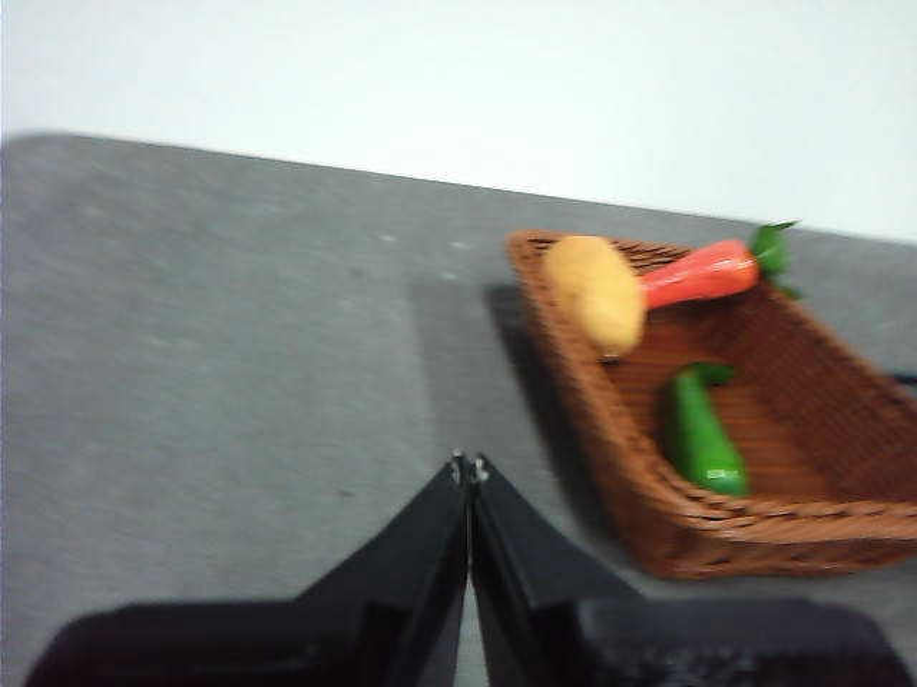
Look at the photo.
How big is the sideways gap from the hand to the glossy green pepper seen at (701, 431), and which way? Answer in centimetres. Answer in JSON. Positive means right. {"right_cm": 11.6}
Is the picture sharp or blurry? The picture is somewhat blurry, with soft edges throughout.
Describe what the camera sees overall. A brown woven basket sits on the right side of a grey surface, with a plain white background behind it. Inside are a lumpy yellow item, a red tapered item with green leaves, and a shiny green pepper-like item. Two dark gripper fingers reach in from the bottom of the view, and the left side of the surface is mostly empty.
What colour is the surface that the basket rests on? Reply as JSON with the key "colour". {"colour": "grey"}
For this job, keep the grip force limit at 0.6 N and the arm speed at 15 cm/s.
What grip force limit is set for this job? 0.6 N
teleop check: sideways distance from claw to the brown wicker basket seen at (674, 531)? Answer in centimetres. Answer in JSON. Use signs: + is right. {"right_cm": 8.1}
